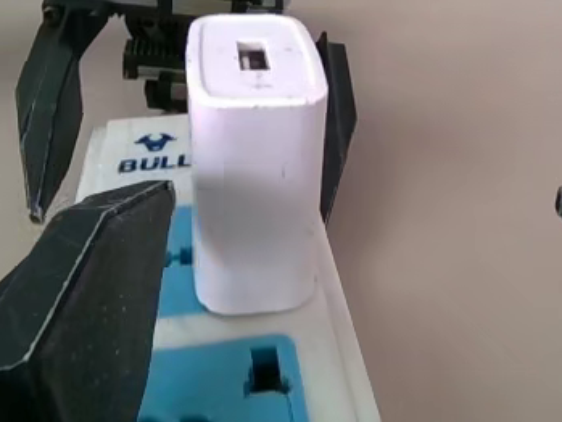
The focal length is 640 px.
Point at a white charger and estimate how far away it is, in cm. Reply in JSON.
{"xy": [256, 81], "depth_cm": 12.4}
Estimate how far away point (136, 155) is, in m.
0.178
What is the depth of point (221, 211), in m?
0.128
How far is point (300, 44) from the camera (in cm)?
13.8
